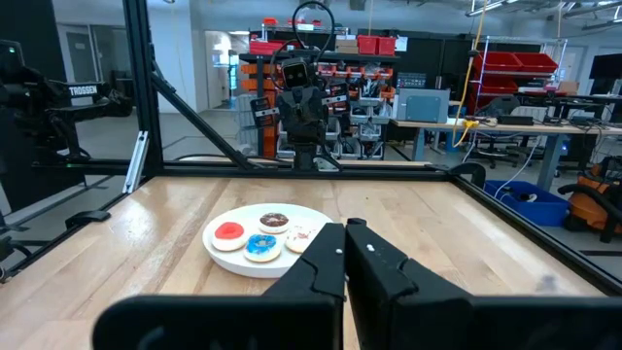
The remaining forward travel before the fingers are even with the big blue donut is 279 millimeters.
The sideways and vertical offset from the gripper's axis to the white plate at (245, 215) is 124 millimeters left and 186 millimeters down.
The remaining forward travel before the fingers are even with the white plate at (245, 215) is 366 millimeters.
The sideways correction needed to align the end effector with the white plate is 124 millimeters left.
